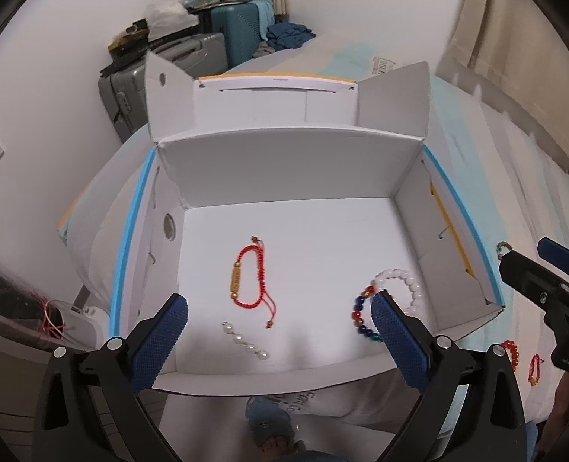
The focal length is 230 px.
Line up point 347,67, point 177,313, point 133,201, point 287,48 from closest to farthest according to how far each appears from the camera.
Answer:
point 177,313
point 133,201
point 347,67
point 287,48

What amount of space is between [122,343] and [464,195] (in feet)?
1.82

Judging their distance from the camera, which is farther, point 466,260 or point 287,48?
point 287,48

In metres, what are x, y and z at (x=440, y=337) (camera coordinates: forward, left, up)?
(0.066, -0.061, -0.041)

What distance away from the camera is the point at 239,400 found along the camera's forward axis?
59.4cm

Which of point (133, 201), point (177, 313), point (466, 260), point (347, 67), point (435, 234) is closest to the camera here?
point (177, 313)

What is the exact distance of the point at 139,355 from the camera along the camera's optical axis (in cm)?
6.0

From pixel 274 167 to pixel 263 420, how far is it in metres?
0.71

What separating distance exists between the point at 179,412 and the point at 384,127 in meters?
0.99

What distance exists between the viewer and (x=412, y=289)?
26.1 centimetres

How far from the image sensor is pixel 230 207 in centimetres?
31.3

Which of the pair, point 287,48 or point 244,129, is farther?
point 287,48

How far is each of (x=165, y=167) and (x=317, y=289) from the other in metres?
0.23

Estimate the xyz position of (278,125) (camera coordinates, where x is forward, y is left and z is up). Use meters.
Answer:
(0.226, 0.006, 0.112)

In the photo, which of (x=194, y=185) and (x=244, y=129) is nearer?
(x=244, y=129)

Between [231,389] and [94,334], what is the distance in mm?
908

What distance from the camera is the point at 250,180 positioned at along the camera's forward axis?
0.927 feet

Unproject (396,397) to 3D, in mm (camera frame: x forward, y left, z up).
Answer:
(197, -138, -201)

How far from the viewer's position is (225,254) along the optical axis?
27.8cm

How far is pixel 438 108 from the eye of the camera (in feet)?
1.98

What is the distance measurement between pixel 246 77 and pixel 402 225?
1.291 ft

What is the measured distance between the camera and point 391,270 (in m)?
0.27

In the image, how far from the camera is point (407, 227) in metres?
0.31
